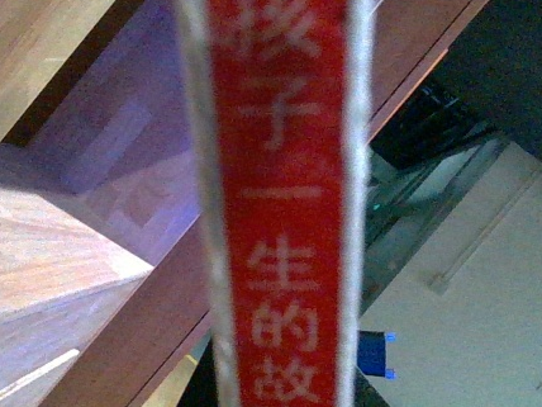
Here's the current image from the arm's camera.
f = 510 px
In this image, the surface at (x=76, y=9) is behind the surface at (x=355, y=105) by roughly 0.139 metres.
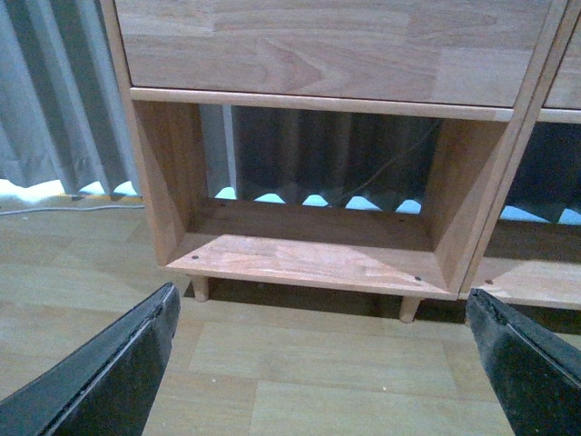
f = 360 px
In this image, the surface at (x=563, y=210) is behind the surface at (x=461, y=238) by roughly 0.244 metres.
